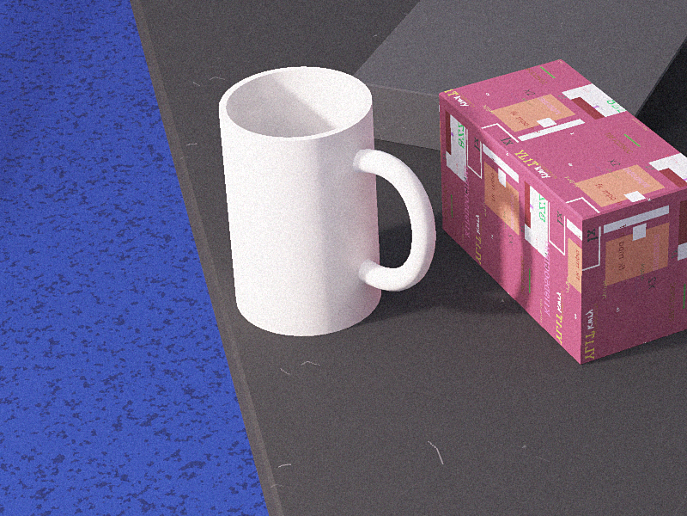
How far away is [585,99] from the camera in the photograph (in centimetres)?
96.9

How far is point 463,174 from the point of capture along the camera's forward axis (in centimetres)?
98.2

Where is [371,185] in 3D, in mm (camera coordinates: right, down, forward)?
(12, -31, 937)

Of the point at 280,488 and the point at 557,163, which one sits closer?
the point at 280,488

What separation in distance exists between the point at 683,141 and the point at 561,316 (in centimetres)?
18.9

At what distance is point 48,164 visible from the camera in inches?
106.06

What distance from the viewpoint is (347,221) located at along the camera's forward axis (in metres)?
0.929

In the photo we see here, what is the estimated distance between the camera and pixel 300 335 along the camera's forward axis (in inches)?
37.54

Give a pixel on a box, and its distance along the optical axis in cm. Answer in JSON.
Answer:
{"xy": [568, 206], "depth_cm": 89.4}

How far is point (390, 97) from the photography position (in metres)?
1.079

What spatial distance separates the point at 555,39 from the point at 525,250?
20.1cm

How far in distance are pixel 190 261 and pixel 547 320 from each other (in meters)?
1.572

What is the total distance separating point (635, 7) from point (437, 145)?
0.141 meters

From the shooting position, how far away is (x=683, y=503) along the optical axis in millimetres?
845

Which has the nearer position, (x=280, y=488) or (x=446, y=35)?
(x=280, y=488)

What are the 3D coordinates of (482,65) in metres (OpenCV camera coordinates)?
(0.070, -0.097, 1.091)

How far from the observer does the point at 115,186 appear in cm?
264.2
